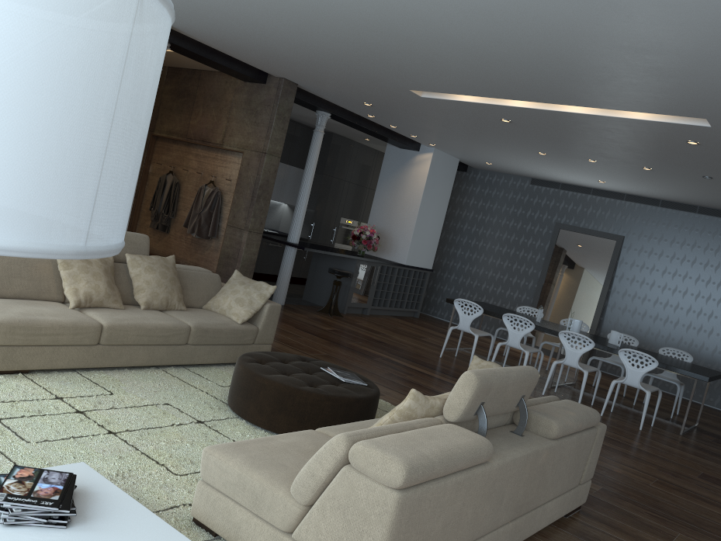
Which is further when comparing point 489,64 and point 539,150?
point 539,150

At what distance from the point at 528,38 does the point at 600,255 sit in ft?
25.1

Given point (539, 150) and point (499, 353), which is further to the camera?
point (499, 353)

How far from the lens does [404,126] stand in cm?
1022

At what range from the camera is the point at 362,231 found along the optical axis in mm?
11474

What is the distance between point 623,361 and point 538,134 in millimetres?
2814

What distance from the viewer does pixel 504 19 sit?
453 centimetres

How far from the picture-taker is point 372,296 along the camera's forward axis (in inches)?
449

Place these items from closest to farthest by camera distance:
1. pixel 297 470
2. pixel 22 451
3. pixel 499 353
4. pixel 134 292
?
pixel 297 470 → pixel 22 451 → pixel 134 292 → pixel 499 353

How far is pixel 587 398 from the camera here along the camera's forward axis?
8.73m

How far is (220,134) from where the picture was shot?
9181 millimetres

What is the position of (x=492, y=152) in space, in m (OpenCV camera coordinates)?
(2.04, -1.82, 10.65)

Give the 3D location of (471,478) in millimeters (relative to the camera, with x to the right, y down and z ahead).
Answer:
(465, 873, 2900)

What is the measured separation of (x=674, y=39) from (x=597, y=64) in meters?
0.85

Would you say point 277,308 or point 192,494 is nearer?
point 192,494

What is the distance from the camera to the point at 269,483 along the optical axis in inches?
110

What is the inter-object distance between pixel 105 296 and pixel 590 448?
354 cm

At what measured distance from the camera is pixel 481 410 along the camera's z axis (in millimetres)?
3258

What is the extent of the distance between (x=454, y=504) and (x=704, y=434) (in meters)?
6.68

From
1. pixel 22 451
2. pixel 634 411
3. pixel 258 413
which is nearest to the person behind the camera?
pixel 22 451

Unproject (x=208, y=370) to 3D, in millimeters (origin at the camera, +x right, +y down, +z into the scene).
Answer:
(-1231, 810, 5554)

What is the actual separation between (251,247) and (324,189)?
15.2ft

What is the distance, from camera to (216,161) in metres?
9.32
